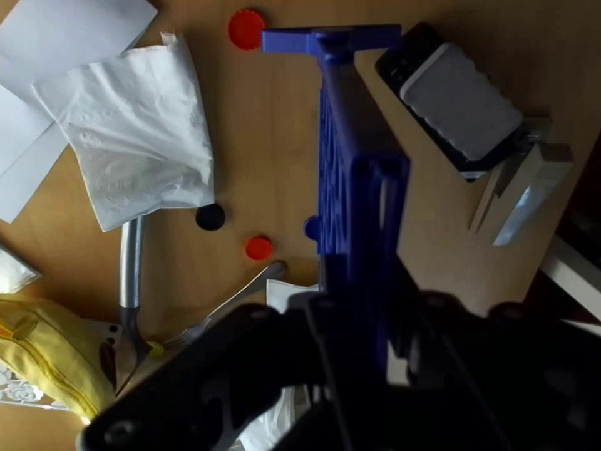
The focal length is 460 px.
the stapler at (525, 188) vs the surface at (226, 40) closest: surface at (226, 40)
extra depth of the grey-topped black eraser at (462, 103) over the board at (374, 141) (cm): 25.5
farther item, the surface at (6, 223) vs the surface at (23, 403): surface at (23, 403)
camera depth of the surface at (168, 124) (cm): 40.8
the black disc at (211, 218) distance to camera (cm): 48.0
